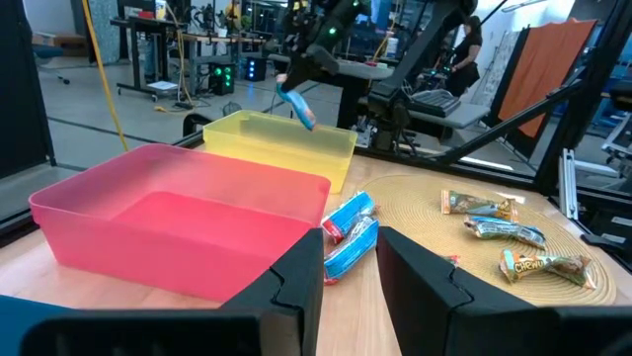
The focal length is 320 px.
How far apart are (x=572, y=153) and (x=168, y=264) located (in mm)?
731

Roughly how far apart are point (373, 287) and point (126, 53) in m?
4.97

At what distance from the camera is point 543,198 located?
645mm

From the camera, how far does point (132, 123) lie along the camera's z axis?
285.8 cm

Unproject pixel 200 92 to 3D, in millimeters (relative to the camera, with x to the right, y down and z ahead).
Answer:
(-1448, -1088, 3917)

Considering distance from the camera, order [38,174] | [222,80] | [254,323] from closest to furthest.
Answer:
1. [254,323]
2. [38,174]
3. [222,80]

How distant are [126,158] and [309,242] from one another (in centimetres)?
38.1

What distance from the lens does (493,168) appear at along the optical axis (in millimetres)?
726

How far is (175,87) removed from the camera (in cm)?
362.2

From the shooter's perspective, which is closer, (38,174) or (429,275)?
(429,275)

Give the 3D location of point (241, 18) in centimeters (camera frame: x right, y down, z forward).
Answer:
(-91.0, -191.5, 374.3)

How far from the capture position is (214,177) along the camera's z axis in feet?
1.40

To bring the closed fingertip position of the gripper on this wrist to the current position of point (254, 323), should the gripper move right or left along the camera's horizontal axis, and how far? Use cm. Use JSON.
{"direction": "left", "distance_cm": 1.7}

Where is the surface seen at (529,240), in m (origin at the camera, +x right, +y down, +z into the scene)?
(0.307, 0.087, 0.461)

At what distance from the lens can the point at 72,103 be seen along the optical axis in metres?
3.11

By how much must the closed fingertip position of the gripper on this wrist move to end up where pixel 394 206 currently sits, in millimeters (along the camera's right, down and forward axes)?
(111, 21, 402)

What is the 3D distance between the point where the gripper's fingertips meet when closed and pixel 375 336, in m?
0.20

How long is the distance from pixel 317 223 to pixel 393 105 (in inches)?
15.10

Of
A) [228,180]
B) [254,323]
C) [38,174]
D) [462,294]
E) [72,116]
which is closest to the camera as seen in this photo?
[254,323]

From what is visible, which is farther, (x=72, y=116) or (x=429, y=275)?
(x=72, y=116)

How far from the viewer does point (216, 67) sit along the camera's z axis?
3.77m

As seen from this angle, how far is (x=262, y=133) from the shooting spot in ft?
2.37

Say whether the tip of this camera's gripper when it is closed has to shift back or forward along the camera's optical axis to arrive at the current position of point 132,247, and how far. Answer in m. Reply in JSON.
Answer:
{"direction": "forward", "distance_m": 0.158}

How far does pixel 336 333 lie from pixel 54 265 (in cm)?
26.7

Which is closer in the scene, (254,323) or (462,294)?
(254,323)

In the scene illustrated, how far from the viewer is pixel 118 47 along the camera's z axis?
4065 mm

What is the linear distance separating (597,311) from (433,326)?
0.04 m
